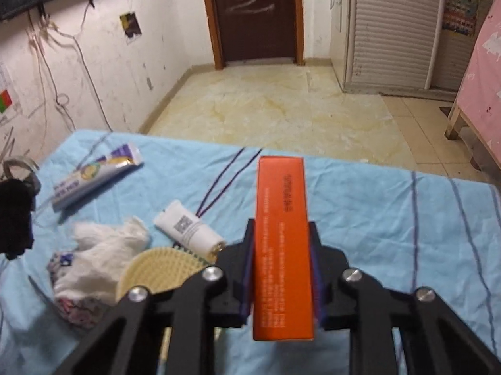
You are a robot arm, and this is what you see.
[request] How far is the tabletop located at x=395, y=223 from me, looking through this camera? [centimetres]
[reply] 16.3 centimetres
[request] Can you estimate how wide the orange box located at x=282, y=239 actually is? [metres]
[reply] 0.022 metres
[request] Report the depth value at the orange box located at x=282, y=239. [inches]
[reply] 3.9 inches
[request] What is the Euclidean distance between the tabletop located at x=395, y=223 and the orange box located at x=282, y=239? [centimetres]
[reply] 10.6 centimetres
